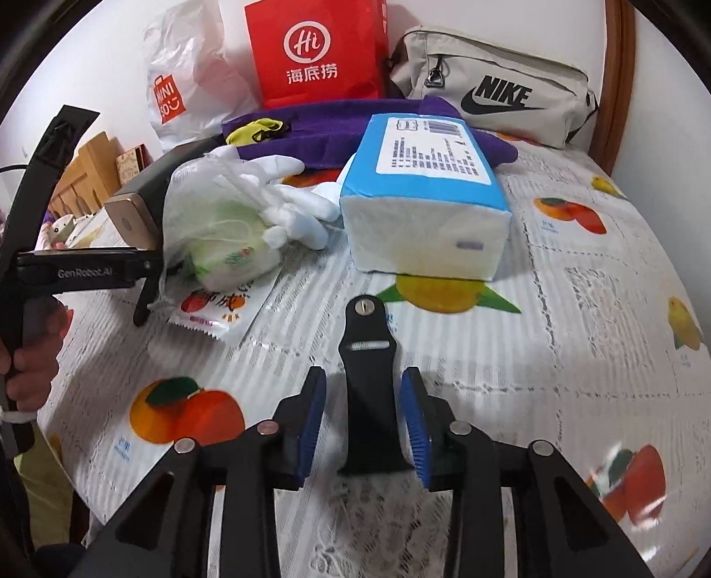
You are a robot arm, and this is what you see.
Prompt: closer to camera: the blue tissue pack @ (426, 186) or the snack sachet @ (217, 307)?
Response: the blue tissue pack

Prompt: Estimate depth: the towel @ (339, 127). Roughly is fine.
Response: 37 centimetres

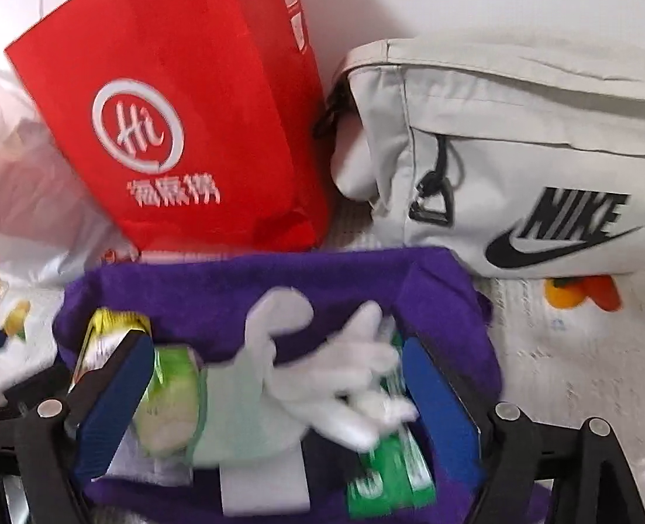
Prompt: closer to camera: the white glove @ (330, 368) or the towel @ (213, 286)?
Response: the white glove

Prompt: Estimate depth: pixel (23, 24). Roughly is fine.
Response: 25 centimetres

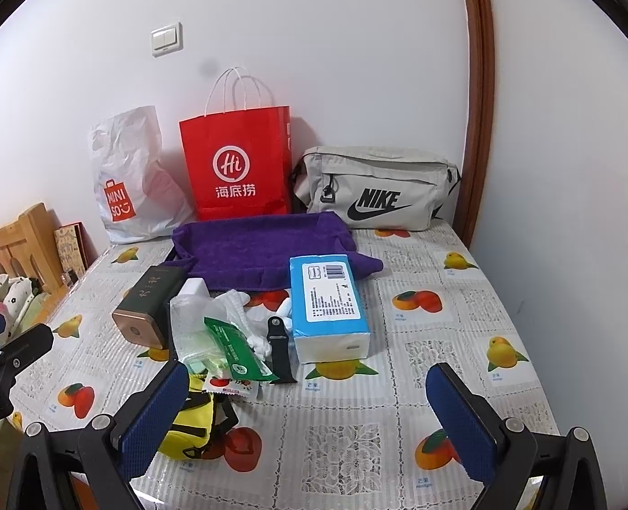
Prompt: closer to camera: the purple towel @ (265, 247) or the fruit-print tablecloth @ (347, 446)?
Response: the fruit-print tablecloth

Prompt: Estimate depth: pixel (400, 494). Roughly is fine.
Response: 18 centimetres

